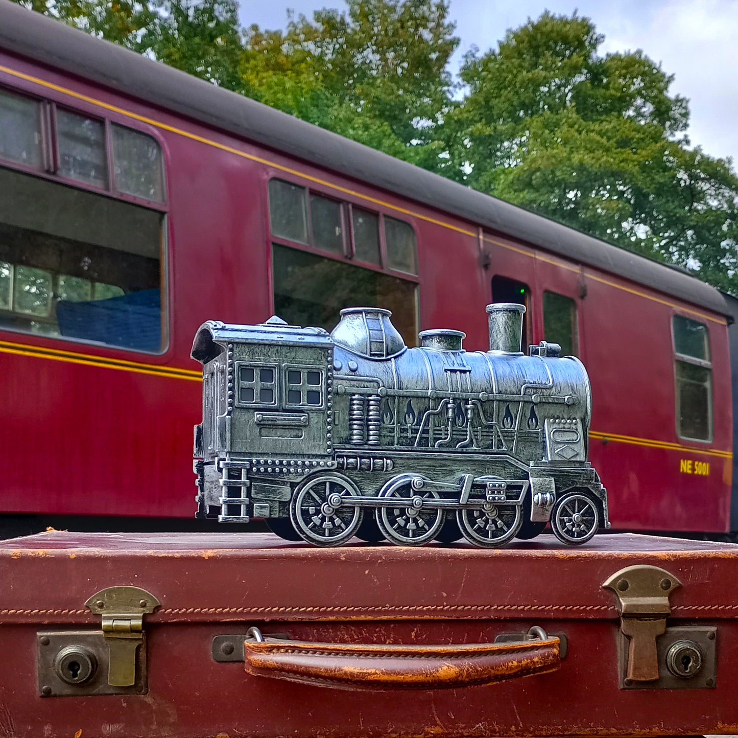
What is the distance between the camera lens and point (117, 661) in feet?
5.17

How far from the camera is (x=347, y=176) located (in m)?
3.42

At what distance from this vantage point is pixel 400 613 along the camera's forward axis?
64.4 inches

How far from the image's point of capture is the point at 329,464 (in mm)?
1629

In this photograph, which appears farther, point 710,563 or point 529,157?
point 529,157

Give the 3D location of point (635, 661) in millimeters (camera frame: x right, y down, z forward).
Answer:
(496, 545, 1685)

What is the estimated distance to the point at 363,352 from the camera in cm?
174

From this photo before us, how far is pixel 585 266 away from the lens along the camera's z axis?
4.45 m

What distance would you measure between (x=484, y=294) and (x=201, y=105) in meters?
1.47

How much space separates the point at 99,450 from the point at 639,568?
1639 millimetres

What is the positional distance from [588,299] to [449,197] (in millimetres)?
964

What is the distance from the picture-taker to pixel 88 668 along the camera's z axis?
1.56m

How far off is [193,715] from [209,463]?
0.45 meters

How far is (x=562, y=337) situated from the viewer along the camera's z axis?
421 centimetres

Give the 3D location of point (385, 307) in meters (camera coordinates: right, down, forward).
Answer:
(0.06, -0.24, 3.46)

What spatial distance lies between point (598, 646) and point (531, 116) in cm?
1589

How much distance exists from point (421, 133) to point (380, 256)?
1377 centimetres

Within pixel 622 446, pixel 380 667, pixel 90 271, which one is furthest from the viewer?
pixel 622 446

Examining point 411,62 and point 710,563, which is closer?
point 710,563

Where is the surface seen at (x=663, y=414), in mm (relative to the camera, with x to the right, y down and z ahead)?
(1509, 235, 4641)

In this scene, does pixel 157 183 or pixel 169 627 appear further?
pixel 157 183

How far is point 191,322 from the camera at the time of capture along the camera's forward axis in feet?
9.62

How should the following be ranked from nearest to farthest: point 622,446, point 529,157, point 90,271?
1. point 90,271
2. point 622,446
3. point 529,157
